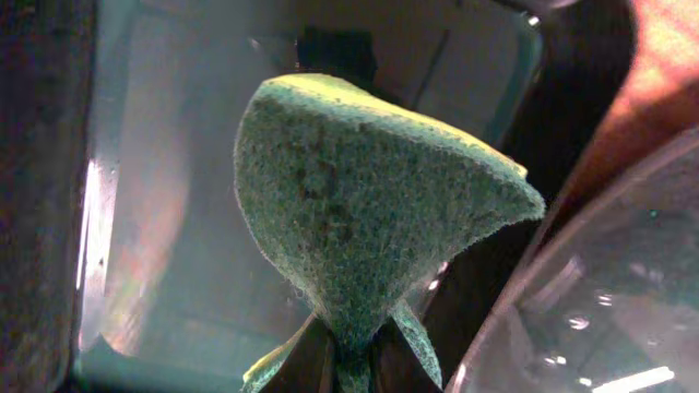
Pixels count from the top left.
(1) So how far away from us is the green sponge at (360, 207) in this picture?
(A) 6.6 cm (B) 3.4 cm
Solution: (A) 6.6 cm
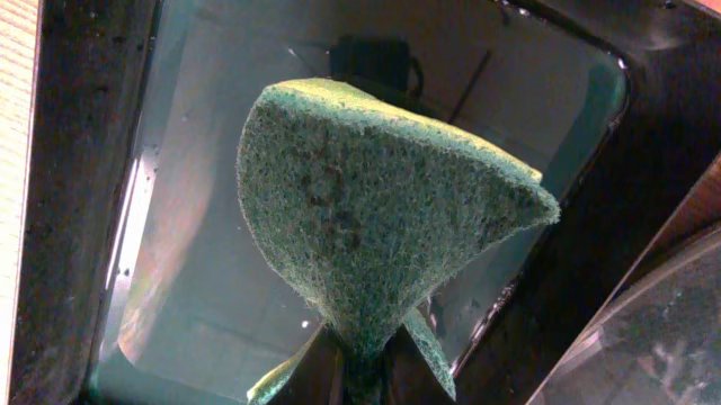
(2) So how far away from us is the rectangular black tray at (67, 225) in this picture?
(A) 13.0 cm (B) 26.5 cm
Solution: (A) 13.0 cm
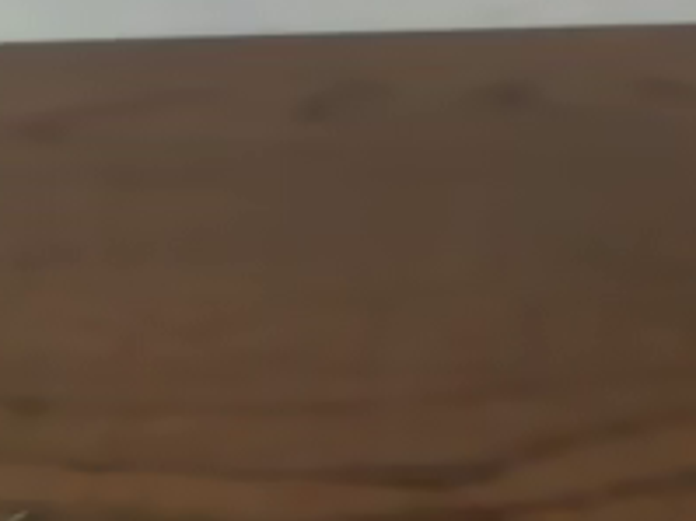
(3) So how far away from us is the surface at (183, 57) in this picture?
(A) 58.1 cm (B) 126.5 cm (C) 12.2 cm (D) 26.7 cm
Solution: (A) 58.1 cm
